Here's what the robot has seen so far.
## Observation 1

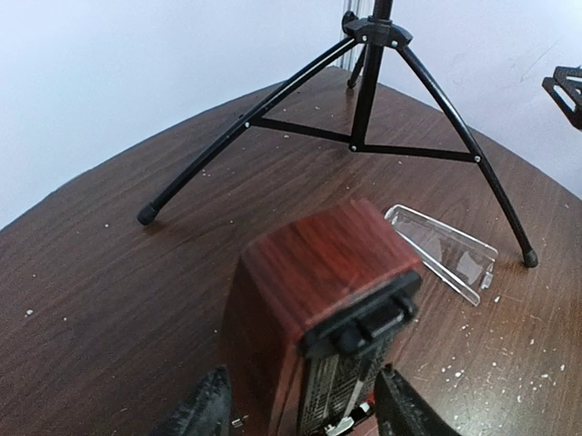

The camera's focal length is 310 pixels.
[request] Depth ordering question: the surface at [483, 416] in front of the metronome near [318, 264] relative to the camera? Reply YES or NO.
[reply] NO
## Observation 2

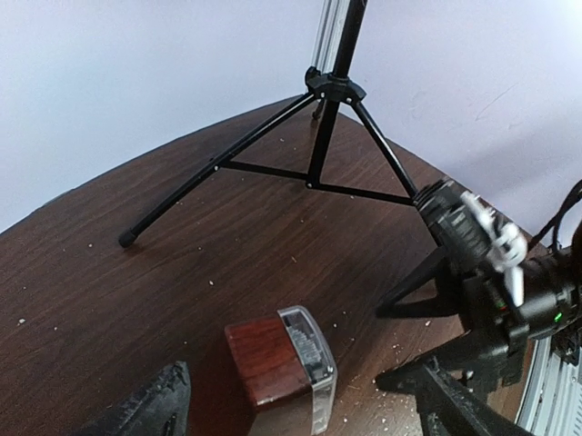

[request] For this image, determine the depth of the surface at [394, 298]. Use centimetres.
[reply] 24.3
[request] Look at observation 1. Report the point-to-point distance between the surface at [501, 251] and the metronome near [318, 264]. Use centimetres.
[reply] 36.1
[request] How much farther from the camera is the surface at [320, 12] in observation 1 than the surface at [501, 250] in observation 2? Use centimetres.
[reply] 39.7
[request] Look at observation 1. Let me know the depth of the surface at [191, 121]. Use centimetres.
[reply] 46.2
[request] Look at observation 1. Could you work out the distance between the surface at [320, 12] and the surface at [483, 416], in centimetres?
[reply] 73.0
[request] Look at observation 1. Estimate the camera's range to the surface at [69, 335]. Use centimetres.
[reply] 22.4
